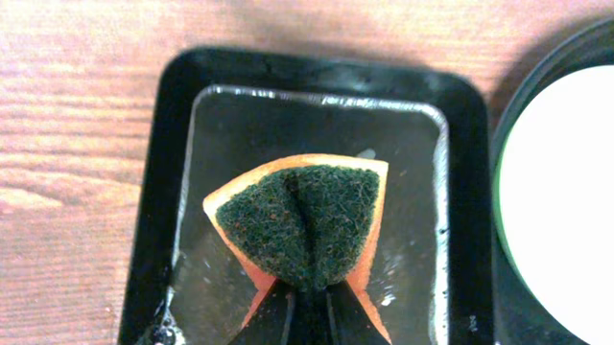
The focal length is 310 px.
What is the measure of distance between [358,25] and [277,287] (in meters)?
0.209

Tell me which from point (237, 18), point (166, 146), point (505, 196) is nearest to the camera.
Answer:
point (166, 146)

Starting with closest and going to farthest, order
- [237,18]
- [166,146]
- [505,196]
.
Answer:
[166,146] → [505,196] → [237,18]

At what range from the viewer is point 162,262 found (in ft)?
0.585

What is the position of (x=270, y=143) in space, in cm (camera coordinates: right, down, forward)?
(-2.6, -1.9, 20.4)

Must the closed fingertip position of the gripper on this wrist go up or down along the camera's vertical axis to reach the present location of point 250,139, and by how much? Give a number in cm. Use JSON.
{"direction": "up", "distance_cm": 5.6}

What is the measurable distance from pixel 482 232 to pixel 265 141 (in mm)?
143

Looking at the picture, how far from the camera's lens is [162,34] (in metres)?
0.214

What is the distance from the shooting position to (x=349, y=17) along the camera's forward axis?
22.9 centimetres

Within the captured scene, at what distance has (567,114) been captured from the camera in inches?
8.74

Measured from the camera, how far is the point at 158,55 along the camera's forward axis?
211 mm

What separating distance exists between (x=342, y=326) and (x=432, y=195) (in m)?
0.166

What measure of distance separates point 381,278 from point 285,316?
5.66 inches

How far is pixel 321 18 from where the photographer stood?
0.745 feet

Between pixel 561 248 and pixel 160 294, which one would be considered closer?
pixel 160 294

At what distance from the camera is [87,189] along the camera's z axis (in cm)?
19.2

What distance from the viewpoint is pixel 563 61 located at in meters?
0.221

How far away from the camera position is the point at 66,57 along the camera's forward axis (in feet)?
0.673

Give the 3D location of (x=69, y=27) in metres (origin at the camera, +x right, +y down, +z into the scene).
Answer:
(-0.163, -0.099, 0.209)

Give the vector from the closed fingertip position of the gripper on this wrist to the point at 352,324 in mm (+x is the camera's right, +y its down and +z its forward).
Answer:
(9, -4, -34)

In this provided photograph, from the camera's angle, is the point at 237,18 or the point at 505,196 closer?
the point at 505,196

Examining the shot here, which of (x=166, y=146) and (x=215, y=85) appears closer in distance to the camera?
(x=166, y=146)

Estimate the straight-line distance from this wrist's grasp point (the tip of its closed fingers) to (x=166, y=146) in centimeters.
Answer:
12.2

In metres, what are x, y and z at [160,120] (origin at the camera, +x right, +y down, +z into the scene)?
(-0.080, -0.028, 0.166)

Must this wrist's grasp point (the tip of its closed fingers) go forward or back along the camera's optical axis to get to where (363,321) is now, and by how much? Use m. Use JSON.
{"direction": "back", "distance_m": 0.033}

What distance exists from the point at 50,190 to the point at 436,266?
24.6 centimetres
